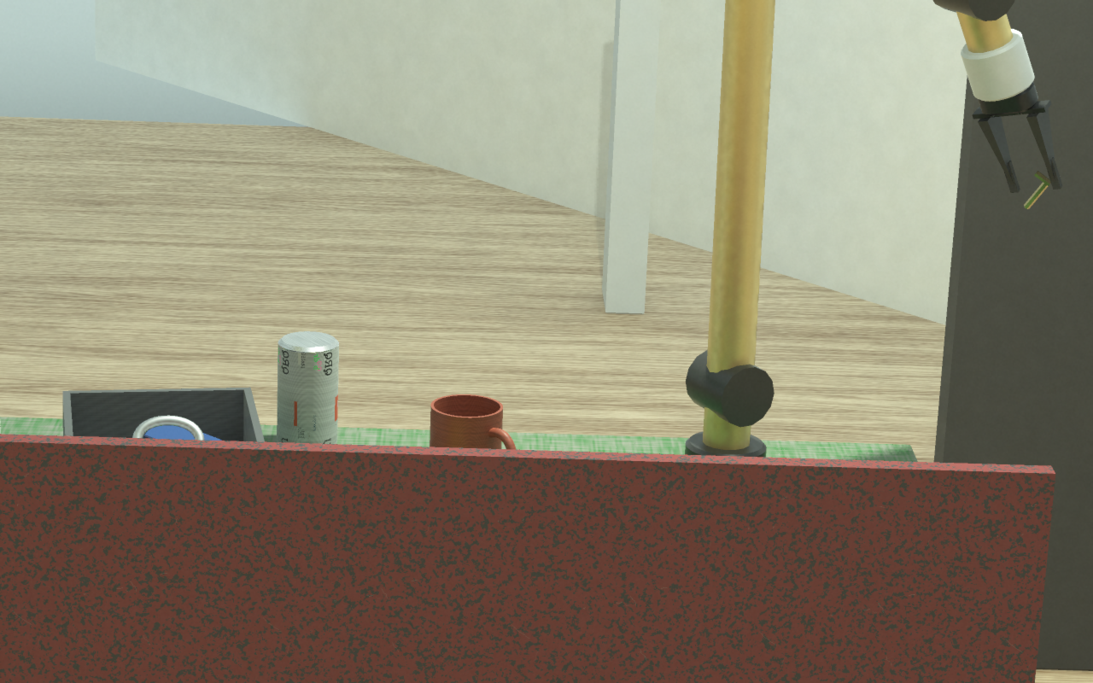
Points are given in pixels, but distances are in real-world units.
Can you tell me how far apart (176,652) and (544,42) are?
438.6 centimetres

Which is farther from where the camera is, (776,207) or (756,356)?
(776,207)

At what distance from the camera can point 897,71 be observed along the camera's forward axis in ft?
19.518

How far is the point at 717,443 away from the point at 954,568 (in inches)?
22.69

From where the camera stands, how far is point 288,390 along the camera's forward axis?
3.040 meters

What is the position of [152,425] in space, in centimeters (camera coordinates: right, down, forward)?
(-39.6, 8.4, 282.7)

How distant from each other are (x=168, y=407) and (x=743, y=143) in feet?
2.217

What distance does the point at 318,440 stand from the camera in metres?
3.055

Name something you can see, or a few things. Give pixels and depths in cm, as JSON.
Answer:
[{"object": "can", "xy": [307, 388], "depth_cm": 303.3}]

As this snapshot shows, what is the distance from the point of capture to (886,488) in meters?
2.460

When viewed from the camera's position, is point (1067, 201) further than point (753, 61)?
Yes

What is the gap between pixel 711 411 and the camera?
9.910 ft

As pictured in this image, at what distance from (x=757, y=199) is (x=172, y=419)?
0.650 meters

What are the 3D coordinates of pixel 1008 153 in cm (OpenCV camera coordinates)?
(51.8, -21.1, 315.9)

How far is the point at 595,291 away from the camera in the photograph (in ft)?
20.047

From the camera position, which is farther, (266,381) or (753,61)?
(266,381)

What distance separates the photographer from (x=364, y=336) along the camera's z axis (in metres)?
5.729

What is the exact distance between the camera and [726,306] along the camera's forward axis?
297.8cm
